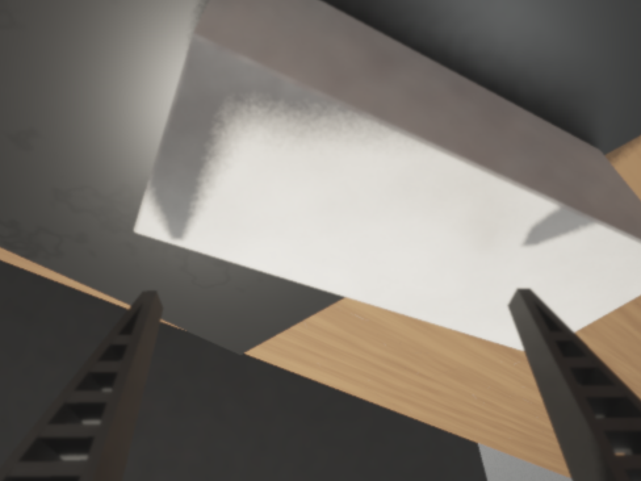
Operator: Now determine: the surface at (x=170, y=438) or the box seen at (x=386, y=174), which is farther from the camera?
Robot: The surface at (x=170, y=438), I'd say.
Operator: Please tell me whether the surface at (x=19, y=372) or the surface at (x=329, y=333) is farther from the camera.
Robot: That would be the surface at (x=19, y=372).
Operator: Where along the depth axis is the surface at (x=16, y=111), counting from the camera in cm?
Robot: The surface at (x=16, y=111) sits about 16.4 cm away.
Operator: Distance, the box seen at (x=386, y=174) to the surface at (x=329, y=333) in cm?
Robot: Just about 19.7 cm.
